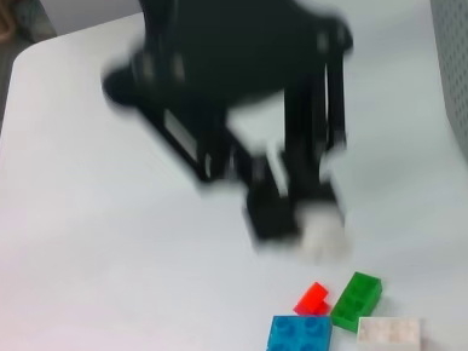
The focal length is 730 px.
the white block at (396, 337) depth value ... 37 centimeters
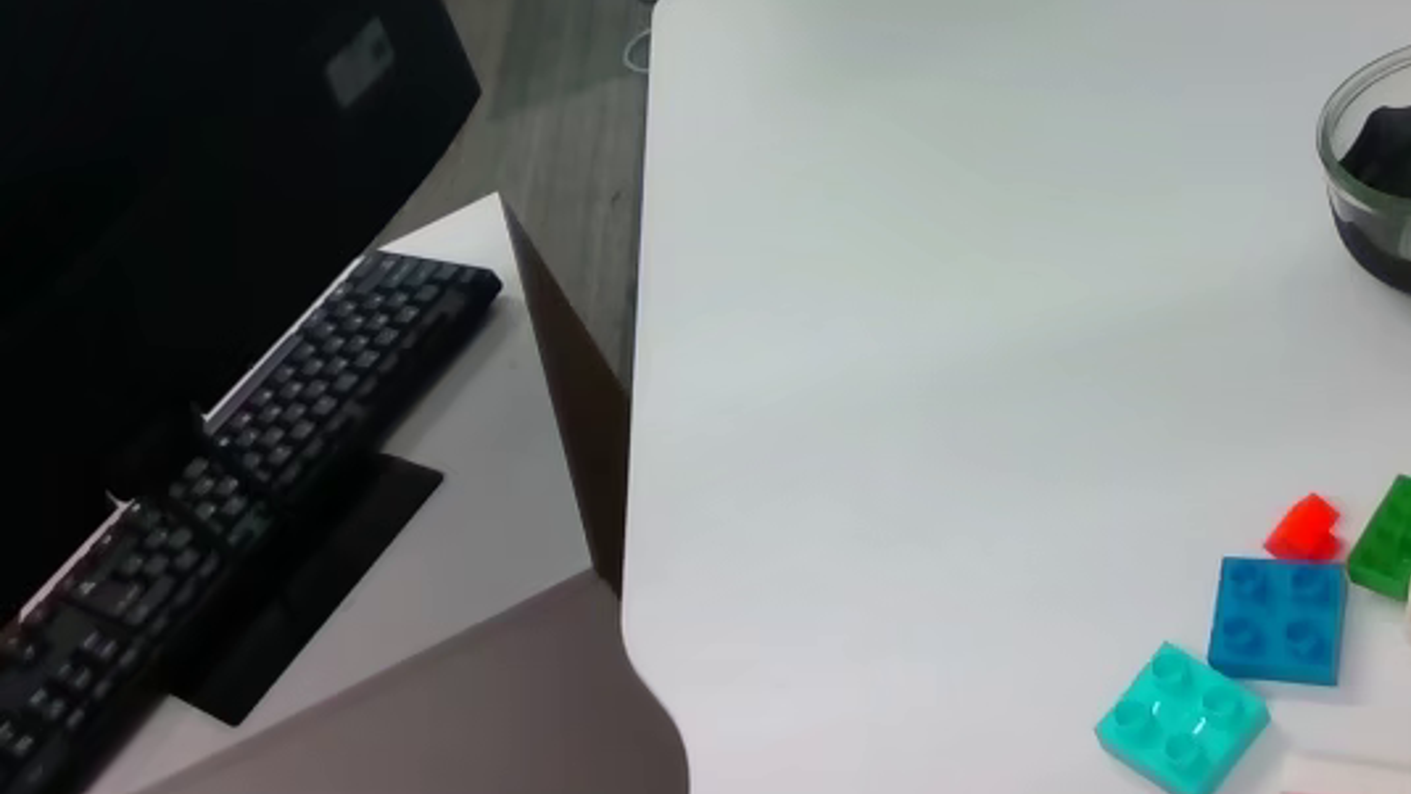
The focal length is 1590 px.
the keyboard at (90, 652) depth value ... 83 centimeters
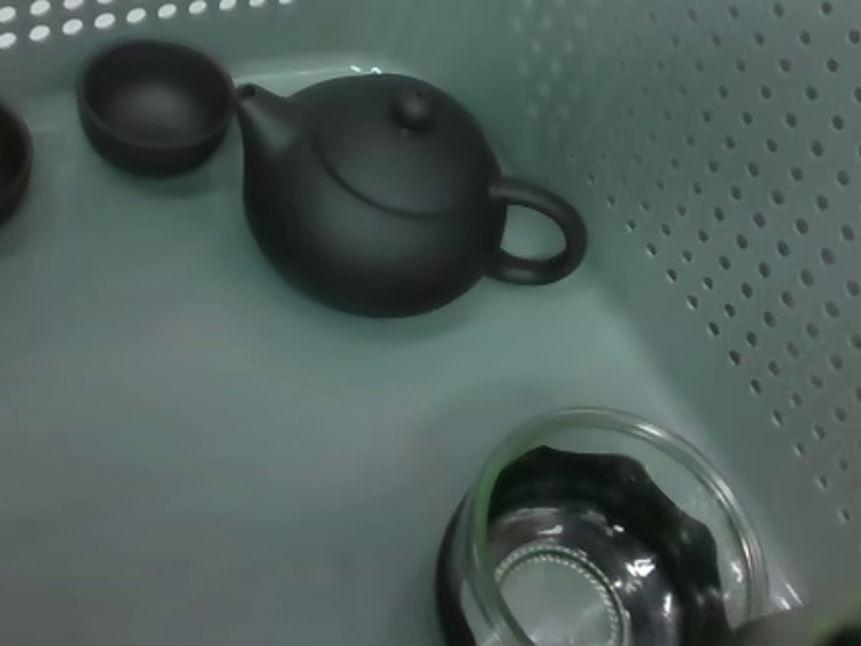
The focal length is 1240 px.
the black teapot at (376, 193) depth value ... 36 centimeters
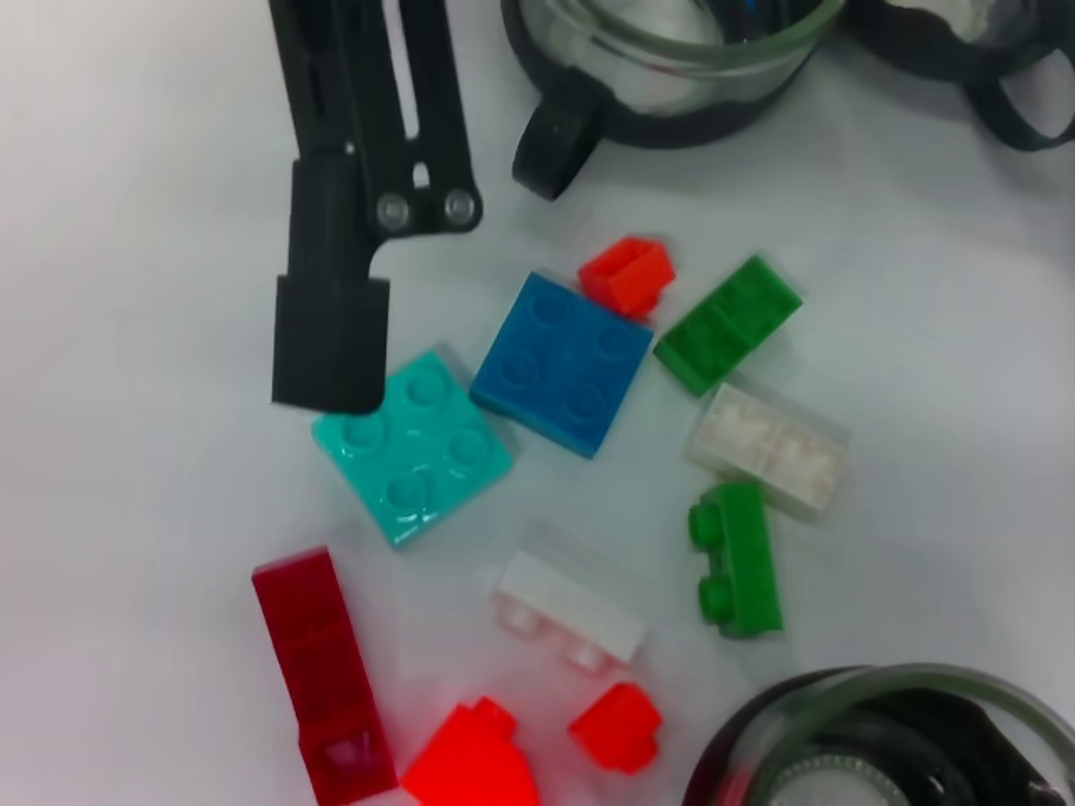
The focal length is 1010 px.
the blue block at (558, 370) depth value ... 22 centimeters
